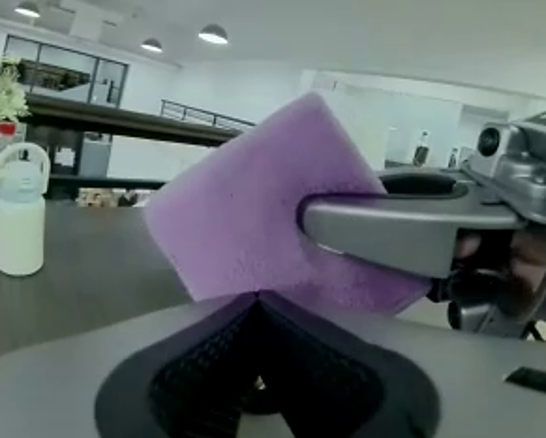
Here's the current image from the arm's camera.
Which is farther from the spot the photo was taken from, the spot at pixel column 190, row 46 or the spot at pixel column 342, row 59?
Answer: the spot at pixel column 190, row 46
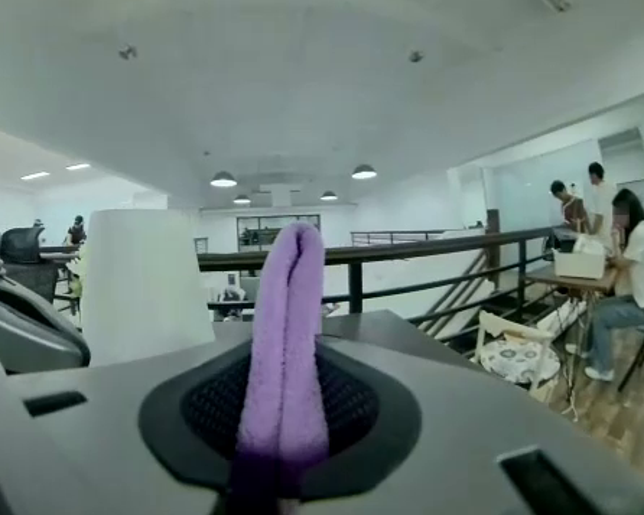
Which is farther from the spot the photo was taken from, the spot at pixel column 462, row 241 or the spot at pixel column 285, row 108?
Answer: the spot at pixel column 285, row 108
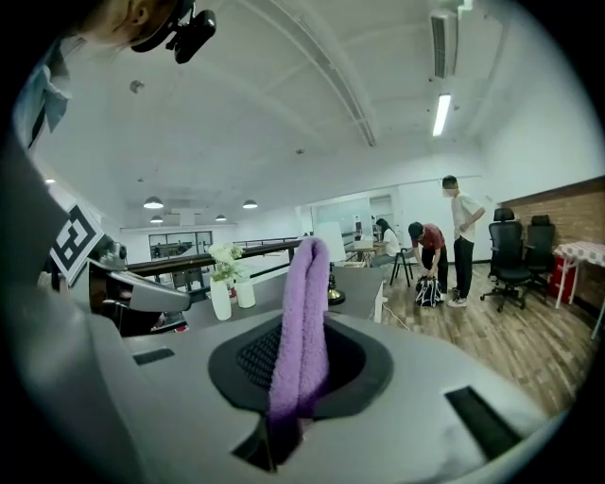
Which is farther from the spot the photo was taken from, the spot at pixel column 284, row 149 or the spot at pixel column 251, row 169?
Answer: the spot at pixel column 251, row 169
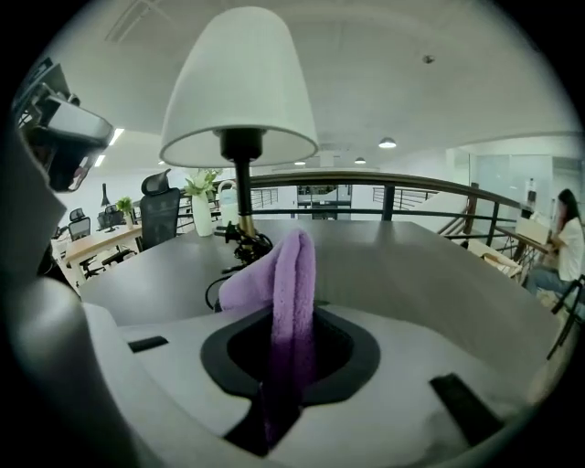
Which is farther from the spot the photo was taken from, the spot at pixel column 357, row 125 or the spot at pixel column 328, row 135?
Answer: the spot at pixel column 328, row 135
